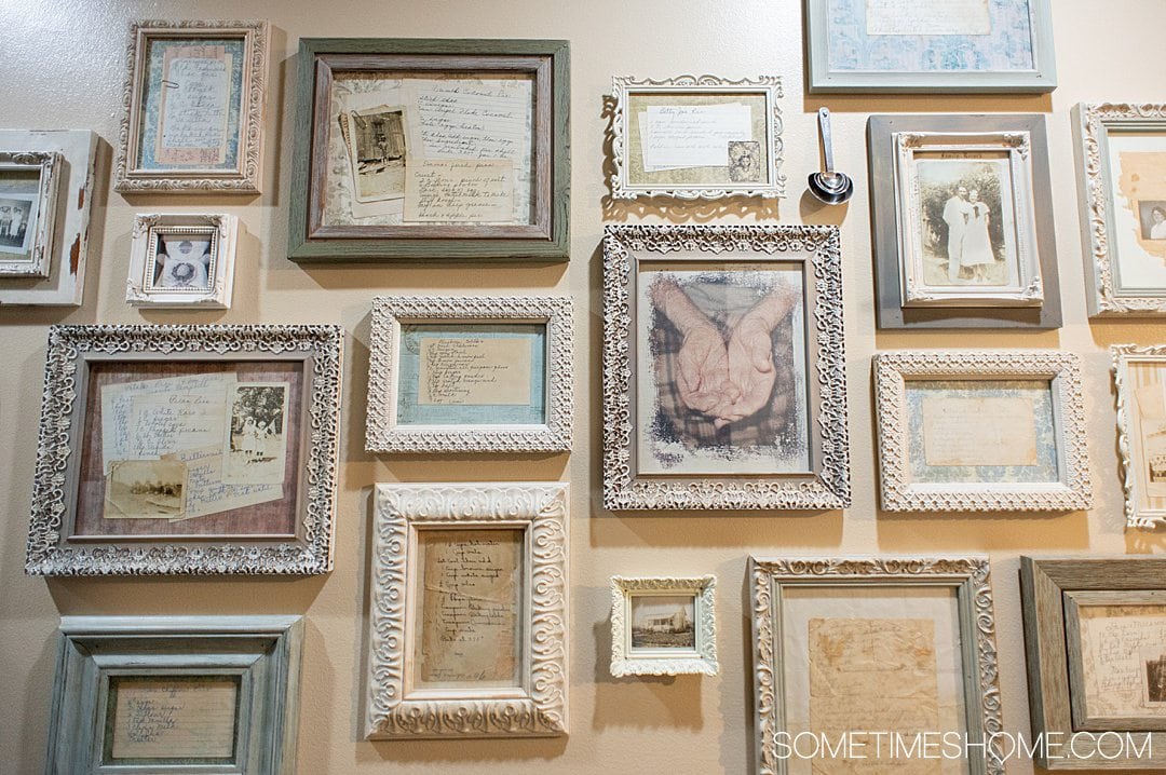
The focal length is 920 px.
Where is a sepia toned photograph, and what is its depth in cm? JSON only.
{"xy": [966, 219], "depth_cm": 108.9}
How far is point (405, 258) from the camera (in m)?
1.077
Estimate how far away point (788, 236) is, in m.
1.076
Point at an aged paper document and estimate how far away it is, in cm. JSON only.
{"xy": [469, 609], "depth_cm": 103.1}
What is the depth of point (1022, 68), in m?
1.116
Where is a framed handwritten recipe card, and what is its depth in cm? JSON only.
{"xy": [187, 451], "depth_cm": 105.1}
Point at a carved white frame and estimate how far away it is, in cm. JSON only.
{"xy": [162, 546], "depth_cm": 103.0}
